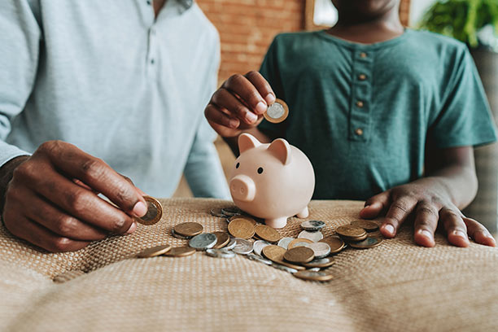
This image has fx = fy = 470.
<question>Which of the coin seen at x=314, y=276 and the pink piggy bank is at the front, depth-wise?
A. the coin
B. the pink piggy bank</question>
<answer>A.</answer>
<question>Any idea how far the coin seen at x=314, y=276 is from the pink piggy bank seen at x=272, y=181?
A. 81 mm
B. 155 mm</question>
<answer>A.</answer>
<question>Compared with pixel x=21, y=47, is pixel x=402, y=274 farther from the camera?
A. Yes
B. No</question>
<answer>B.</answer>
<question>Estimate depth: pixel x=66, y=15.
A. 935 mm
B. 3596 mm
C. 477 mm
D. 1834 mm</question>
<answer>C.</answer>
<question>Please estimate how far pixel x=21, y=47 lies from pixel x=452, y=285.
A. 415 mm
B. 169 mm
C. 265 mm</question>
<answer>A.</answer>
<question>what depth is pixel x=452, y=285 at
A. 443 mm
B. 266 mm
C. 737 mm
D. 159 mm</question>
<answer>B.</answer>
